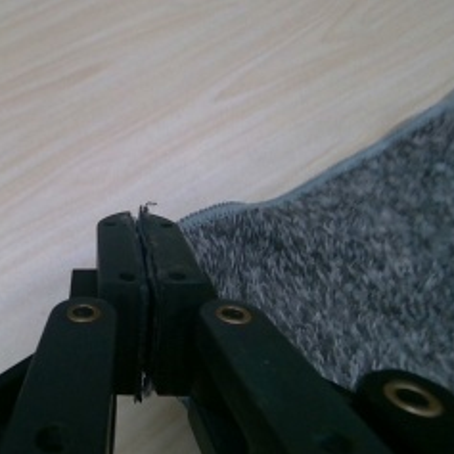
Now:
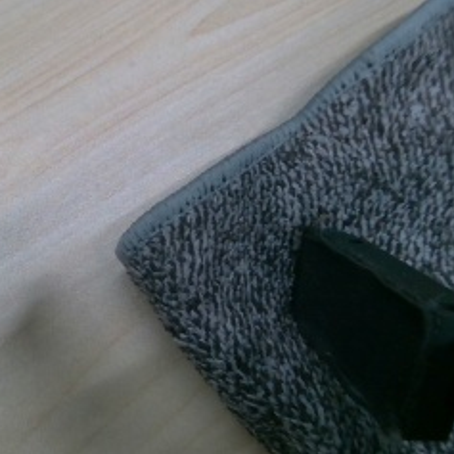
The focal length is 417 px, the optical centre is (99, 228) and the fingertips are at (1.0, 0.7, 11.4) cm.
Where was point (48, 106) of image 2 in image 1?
[128, 140]
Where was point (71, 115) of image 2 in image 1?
[144, 146]
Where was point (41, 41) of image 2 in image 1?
[119, 102]
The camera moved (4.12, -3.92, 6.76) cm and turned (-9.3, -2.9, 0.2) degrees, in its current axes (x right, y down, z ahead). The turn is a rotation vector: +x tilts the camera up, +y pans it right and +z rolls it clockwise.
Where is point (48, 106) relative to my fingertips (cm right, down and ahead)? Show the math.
Same point in image 1: (128, 140)
Lens distortion: small
Corrected for the turn = (128, 140) rotated by (9.3, 2.9, -0.2) degrees = (151, 65)
Disparity in x = 151 − 48 = 103 px
Pixels from centre = 151 − 99 = 52 px
Depth = (focal length × move right − pixels from centre × move ahead) / disparity = (417 × 4.12 − 52 × 6.76) / 103 = (1718.04 − 351.52) / 103 = 1366.52 / 103 = 13.3 cm
Right of the camera = (x − centre x) × depth / focal length = (48 − 99) × 13.3 / 417 = -1.6 cm
Down from the camera = (y − centre y) × depth / focal length = (106 − 228) × 13.3 / 417 = -3.9 cm
Offset = (right, down, depth) − fingertips = (-1.6, -3.9, 13.3) − (1.0, 0.7, 11.4) = (-2.6, -4.6, 1.9) cm
Is that point where the fingertips would close? no
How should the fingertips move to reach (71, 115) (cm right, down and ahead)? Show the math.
Same point in image 1: (144, 146)
Lens distortion: small
Corrected for the turn = (144, 146) rotated by (9.3, 2.9, -0.2) degrees = (168, 72)
Disparity in x = 168 − 71 = 97 px
Pixels from centre = 168 − 99 = 69 px
Depth = (focal length × move right − pixels from centre × move ahead) / disparity = (417 × 4.12 − 69 × 6.76) / 97 = (1718.04 − 466.44) / 97 = 1251.6 / 97 = 12.9 cm
Right of the camera = (x − centre x) × depth / focal length = (71 − 99) × 12.9 / 417 = -0.9 cm
Down from the camera = (y − centre y) × depth / focal length = (115 − 228) × 12.9 / 417 = -3.5 cm
Offset = (right, down, depth) − fingertips = (-0.9, -3.5, 12.9) − (1.0, 0.7, 11.4) = (-1.9, -4.2, 1.5) cm
Is that point where the fingertips would close? no
